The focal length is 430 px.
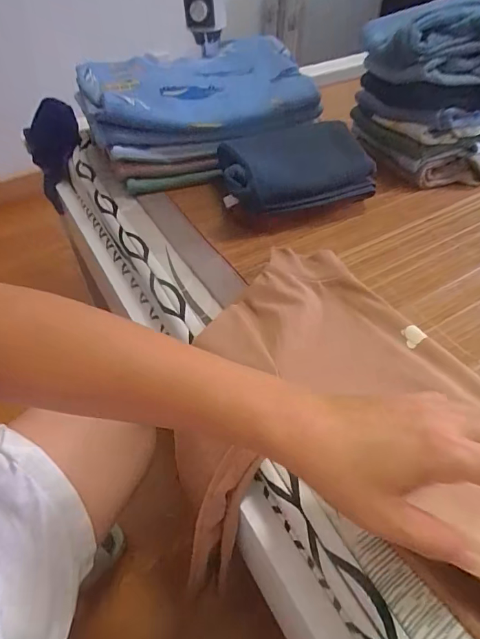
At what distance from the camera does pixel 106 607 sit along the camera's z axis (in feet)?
2.13

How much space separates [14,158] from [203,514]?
3.450 feet

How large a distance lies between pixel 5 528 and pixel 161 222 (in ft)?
1.37

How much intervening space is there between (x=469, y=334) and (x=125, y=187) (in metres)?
0.51

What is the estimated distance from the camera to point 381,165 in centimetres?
68.4

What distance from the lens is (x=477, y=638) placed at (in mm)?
293

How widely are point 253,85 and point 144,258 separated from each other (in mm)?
349

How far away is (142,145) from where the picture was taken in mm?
622

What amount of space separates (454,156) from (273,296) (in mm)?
420

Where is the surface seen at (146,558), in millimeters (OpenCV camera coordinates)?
(-156, 398, 709)

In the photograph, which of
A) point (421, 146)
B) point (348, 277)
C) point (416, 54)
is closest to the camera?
point (348, 277)

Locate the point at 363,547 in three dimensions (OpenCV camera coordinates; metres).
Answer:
(0.096, 0.178, 0.333)

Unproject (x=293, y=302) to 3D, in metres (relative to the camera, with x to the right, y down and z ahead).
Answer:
(0.059, -0.019, 0.470)

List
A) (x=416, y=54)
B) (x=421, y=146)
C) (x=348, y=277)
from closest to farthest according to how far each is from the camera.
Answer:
(x=348, y=277), (x=416, y=54), (x=421, y=146)

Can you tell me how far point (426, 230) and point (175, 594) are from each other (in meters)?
0.67

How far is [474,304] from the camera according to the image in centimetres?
50.4

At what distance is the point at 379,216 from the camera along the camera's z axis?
628 mm

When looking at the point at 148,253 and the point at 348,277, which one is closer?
the point at 348,277

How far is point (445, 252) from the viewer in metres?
0.57

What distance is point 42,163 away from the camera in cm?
75.5

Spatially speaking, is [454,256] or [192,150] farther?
[192,150]

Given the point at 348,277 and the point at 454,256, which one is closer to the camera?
the point at 348,277

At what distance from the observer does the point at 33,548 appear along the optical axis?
0.42 m
